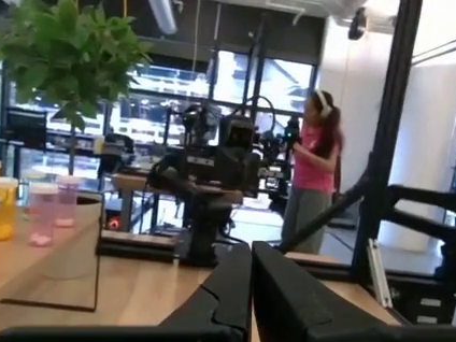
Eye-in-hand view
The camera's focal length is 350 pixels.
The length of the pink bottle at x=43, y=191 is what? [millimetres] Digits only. 65
